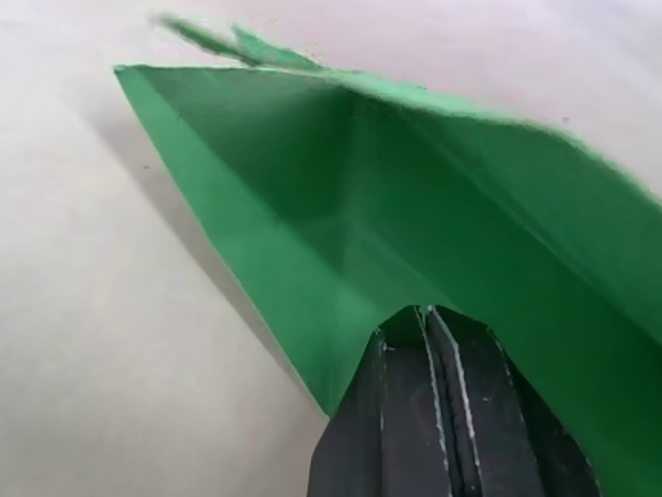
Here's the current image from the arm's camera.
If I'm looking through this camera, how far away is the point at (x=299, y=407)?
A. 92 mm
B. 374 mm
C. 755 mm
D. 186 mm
A.
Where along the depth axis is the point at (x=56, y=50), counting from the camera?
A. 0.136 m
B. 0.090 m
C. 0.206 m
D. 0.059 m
A.
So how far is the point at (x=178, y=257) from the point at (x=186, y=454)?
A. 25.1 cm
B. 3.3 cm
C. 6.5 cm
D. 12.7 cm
B.
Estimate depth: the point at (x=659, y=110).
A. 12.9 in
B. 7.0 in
B.
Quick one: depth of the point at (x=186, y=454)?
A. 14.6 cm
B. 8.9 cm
B.
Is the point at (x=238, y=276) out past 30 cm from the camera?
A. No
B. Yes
A.
